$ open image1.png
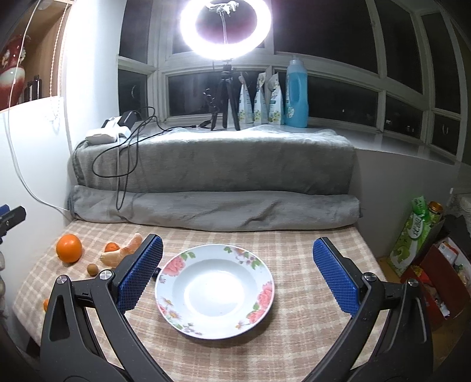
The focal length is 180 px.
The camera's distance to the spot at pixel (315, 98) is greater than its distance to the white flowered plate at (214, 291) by 75.8 centimetres.
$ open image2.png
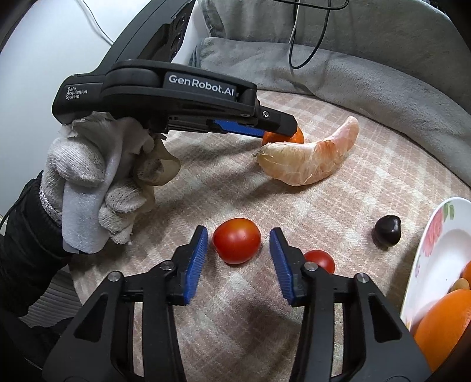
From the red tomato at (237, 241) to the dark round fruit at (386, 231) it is 10.9 centimetres.
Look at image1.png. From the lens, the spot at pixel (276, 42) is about 86.2 centimetres away.
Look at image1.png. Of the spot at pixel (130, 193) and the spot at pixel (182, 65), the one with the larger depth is the spot at pixel (182, 65).
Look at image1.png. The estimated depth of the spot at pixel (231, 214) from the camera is 40.0 centimetres.
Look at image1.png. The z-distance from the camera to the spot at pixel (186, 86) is 103.8 centimetres.
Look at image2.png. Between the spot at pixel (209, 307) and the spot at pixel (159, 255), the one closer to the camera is the spot at pixel (209, 307).
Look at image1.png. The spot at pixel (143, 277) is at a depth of 7.8 centimetres.
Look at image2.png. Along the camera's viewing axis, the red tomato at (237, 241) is 11.0 centimetres out.
